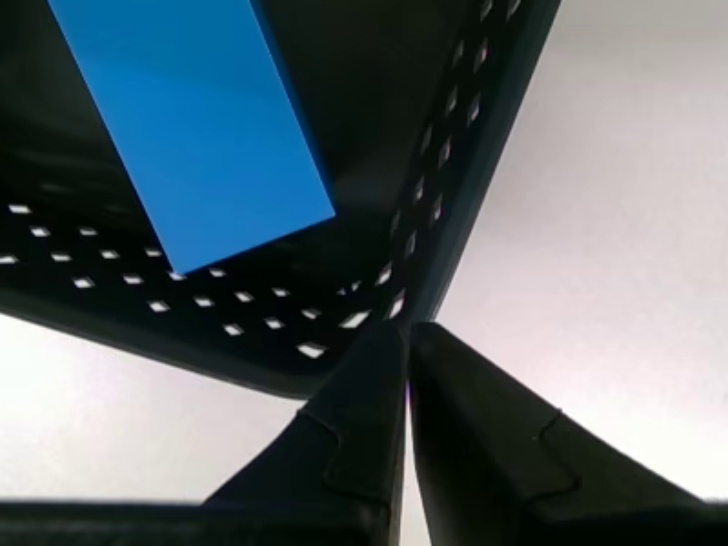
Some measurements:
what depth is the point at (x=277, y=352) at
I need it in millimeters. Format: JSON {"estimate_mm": 161}
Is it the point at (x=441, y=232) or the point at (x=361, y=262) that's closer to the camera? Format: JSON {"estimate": "point at (x=441, y=232)"}
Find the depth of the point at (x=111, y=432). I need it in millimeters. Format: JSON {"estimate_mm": 233}
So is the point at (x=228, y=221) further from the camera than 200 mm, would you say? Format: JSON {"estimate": false}
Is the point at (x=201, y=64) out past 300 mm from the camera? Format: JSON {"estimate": false}
